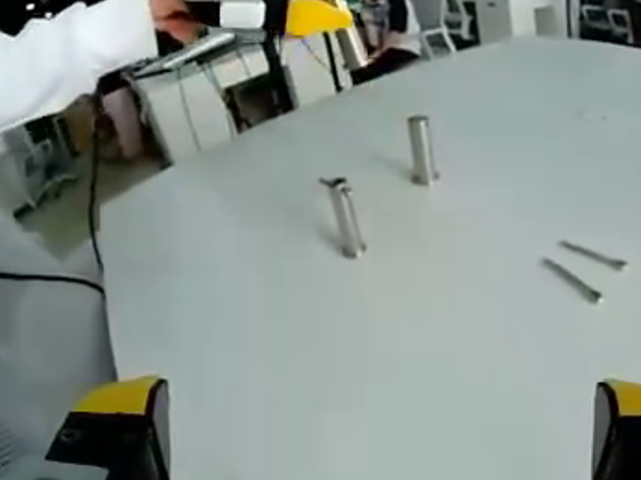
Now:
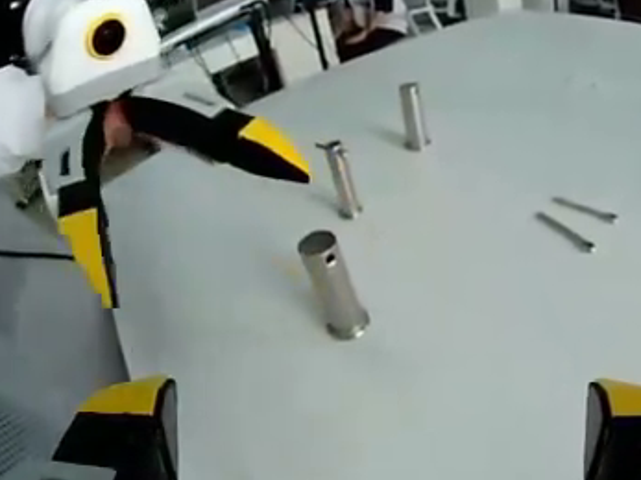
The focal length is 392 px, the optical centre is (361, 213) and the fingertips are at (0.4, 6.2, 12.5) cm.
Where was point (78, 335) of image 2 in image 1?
[73, 358]
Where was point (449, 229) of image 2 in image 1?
[455, 272]
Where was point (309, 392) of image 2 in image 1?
[306, 429]
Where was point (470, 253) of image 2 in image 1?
[474, 299]
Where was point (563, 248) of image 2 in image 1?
[570, 298]
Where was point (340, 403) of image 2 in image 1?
[338, 442]
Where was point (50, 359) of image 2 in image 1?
[44, 380]
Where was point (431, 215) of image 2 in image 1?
[436, 256]
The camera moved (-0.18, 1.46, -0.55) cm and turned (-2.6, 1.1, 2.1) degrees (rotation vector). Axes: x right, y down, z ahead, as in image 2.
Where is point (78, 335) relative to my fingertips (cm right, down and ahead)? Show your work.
In image 1: (73, 358)
Lens distortion: too large to triangulate
Depth by eye ≈ 24.3 cm
Right of the camera ≈ -22.7 cm
Down from the camera ≈ 9.8 cm
Offset = (right, down, depth) − fingertips = (-22.7, 9.8, 24.3) − (0.4, 6.2, 12.5) = (-23.1, 3.6, 11.8) cm
Between the fingers? no
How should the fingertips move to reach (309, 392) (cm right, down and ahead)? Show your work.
In image 1: (306, 429)
Lens distortion: too large to triangulate
Depth by eye ≈ 18.8 cm
Right of the camera ≈ -2.7 cm
Down from the camera ≈ 9.4 cm
Offset = (right, down, depth) − fingertips = (-2.7, 9.4, 18.8) − (0.4, 6.2, 12.5) = (-3.1, 3.2, 6.3) cm
Between the fingers? no
